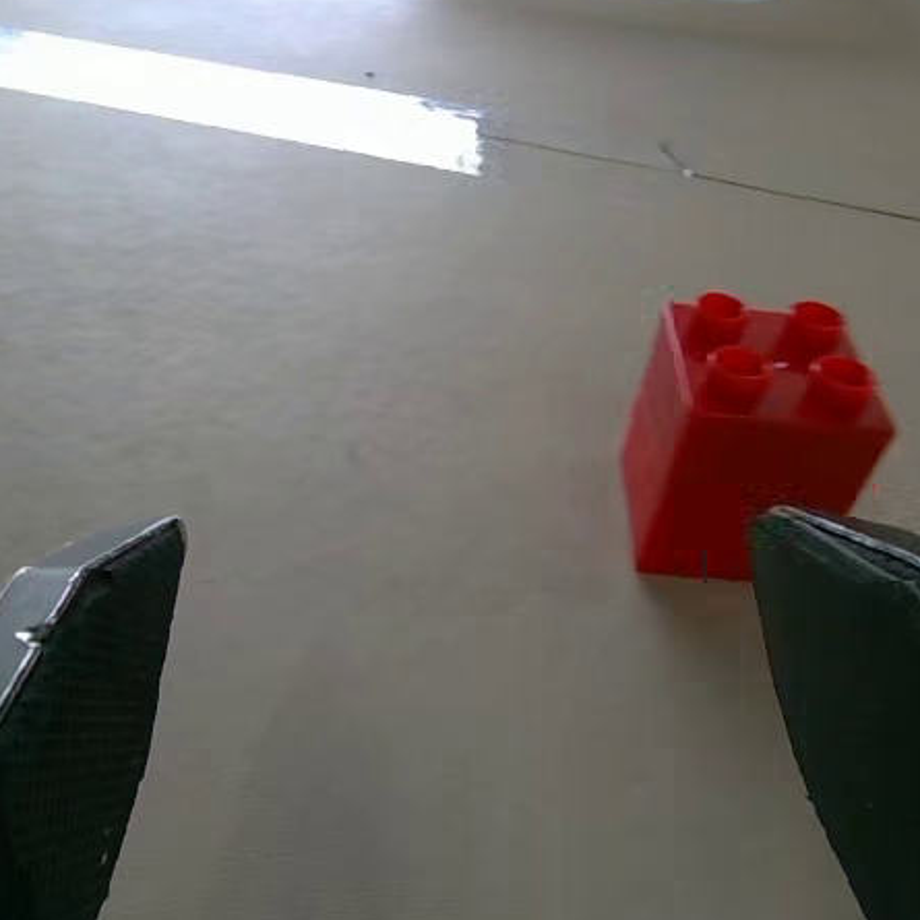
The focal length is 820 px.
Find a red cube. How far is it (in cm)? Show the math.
Pixel: (761, 410)
Edge pixels: (630, 426), (880, 452)
Size in the image = sqrt((880 - 630)^2 + (452 - 426)^2) = 251 px
Physical size: about 4.1 cm
Depth = focal length * physical size / size in the image = 820 * 4.1 / 251 = 13.4 cm
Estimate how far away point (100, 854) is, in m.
0.07
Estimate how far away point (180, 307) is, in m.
0.20
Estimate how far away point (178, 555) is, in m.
0.10
